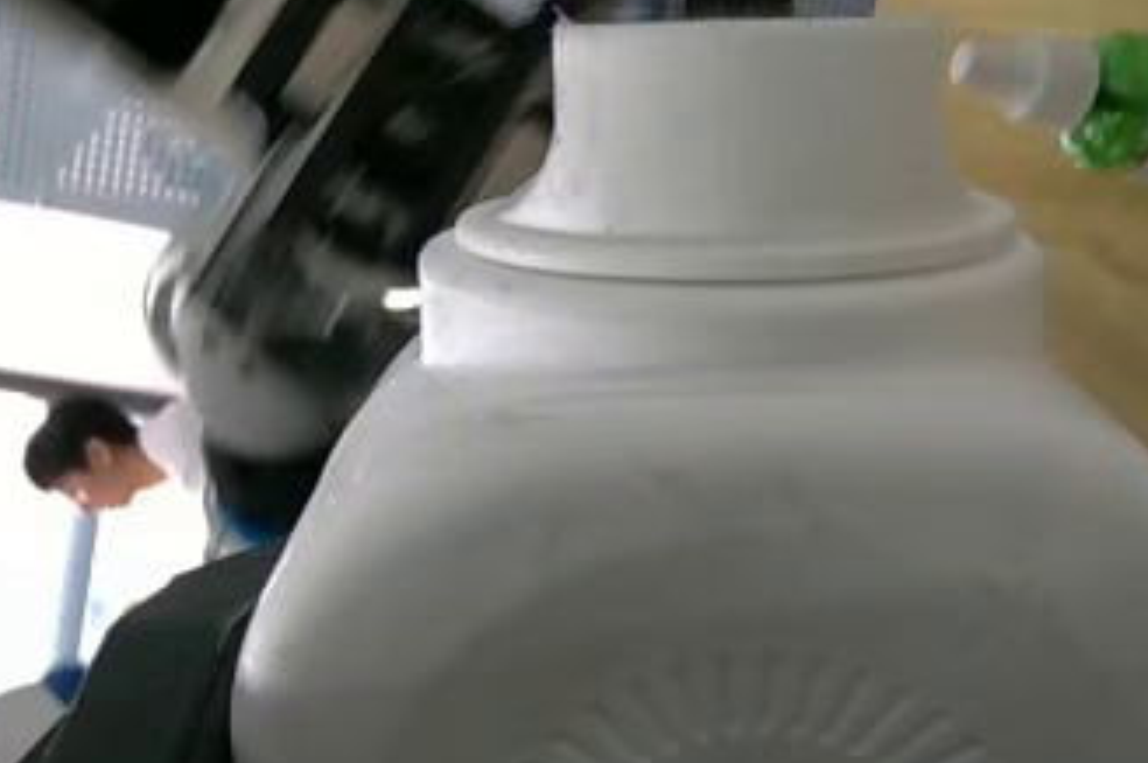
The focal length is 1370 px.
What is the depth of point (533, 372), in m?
0.07
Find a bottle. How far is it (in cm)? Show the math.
Location: (1128, 103)
Opposite edges: (1068, 153), (1093, 44)
Span in pixels = √((1093 − 1068)² + (153 − 44)²) = 112 px
Actual span ≈ 3.8 cm
Depth = focal length × actual span ÷ span in pixels = 1370 × 3.8 ÷ 112 = 46.5 cm
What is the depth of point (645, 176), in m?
0.07
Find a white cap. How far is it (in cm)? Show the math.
Location: (1041, 78)
Opposite edges: (1014, 116), (1035, 35)
Span in pixels = √((1035 − 1014)² + (116 − 35)²) = 84 px
Actual span ≈ 2.7 cm
Depth = focal length × actual span ÷ span in pixels = 1370 × 2.7 ÷ 84 = 44.0 cm
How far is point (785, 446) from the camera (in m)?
0.07
